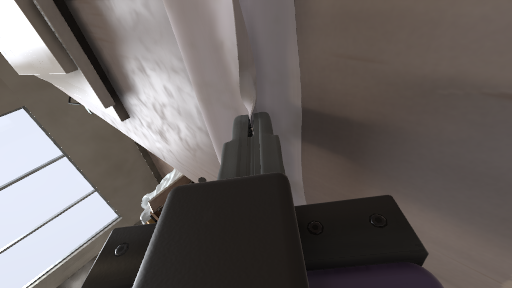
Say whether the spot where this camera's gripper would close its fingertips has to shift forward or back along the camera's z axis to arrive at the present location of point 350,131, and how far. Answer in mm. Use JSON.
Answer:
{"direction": "back", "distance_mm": 18}

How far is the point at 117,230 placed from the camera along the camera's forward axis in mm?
78

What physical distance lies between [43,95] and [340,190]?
10.969 ft

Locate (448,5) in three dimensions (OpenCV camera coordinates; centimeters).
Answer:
(7.1, -5.1, 8.3)

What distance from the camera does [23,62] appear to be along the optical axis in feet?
1.94

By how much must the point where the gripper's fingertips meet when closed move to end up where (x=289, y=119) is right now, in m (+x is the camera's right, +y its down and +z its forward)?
(0.026, -0.009, 0.009)

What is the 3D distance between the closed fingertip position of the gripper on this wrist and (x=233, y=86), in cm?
4.8

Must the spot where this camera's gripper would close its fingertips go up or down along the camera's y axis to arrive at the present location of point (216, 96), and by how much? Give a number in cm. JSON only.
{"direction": "up", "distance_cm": 3.1}

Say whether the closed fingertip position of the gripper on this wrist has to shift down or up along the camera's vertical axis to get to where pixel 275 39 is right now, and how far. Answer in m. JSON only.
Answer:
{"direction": "up", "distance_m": 0.054}

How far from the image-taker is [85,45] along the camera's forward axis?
34.9 cm

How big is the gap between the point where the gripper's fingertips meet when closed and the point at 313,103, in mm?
44

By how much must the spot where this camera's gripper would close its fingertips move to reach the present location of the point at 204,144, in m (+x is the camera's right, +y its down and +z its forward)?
(-0.065, 0.010, 0.130)

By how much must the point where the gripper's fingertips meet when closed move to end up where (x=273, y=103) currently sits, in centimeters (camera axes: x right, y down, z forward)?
(1.4, -2.1, 1.0)

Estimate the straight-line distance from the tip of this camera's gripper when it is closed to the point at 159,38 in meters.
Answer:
0.14

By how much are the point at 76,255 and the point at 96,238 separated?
1.013ft

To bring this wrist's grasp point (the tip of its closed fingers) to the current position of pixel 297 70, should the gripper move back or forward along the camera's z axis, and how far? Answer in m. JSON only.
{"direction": "back", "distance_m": 0.019}

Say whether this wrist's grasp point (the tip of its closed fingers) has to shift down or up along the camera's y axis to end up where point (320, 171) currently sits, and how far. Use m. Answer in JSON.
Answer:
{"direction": "down", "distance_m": 0.031}

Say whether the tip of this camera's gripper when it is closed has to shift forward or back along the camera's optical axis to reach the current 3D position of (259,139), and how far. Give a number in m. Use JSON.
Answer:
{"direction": "back", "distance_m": 0.035}

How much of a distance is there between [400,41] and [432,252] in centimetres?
14.1

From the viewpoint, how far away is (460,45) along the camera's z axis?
0.285 ft
